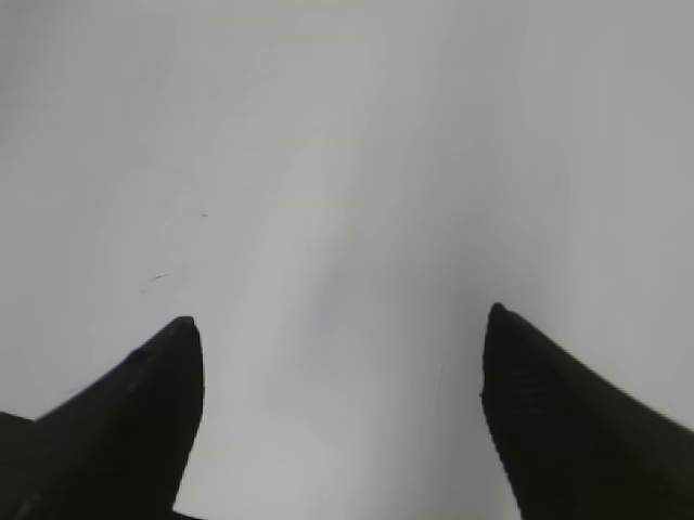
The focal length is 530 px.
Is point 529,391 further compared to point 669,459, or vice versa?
point 529,391

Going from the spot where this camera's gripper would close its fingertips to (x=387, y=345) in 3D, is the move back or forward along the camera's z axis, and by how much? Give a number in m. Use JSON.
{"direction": "forward", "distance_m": 0.206}

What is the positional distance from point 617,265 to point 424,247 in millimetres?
125

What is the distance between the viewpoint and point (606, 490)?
0.071 m

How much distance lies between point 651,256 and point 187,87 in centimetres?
33.6

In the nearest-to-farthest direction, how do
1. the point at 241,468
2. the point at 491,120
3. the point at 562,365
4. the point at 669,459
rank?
the point at 669,459
the point at 562,365
the point at 241,468
the point at 491,120

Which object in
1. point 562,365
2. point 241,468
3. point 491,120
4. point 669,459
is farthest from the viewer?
point 491,120

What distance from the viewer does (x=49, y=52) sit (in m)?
0.387

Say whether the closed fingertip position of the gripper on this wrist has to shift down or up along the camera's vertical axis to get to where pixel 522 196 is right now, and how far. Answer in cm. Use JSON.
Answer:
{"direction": "up", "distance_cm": 5.5}

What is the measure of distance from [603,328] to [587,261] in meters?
0.044

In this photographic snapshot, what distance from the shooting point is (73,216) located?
0.348 meters

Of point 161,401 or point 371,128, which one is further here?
point 371,128

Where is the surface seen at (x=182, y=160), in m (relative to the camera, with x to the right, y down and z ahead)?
(-0.113, -0.054, 0.363)

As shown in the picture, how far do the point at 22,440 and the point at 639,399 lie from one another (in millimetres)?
337

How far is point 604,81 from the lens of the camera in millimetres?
391

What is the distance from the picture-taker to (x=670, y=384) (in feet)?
1.065

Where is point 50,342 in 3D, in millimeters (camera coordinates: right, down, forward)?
(-180, 62, 322)

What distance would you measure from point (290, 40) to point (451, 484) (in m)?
0.318

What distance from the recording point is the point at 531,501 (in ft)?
0.321

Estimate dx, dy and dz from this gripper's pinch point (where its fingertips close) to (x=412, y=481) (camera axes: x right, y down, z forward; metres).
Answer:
(0.037, 0.111, 0.182)

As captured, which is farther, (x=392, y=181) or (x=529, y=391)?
(x=392, y=181)

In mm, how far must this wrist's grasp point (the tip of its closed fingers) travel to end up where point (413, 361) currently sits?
213

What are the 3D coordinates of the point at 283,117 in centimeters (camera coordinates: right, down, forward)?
(-4.6, -8.7, 37.6)

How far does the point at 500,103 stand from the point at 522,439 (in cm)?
32.2

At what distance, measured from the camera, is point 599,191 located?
364 mm

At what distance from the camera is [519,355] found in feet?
0.326

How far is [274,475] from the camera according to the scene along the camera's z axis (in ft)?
0.992
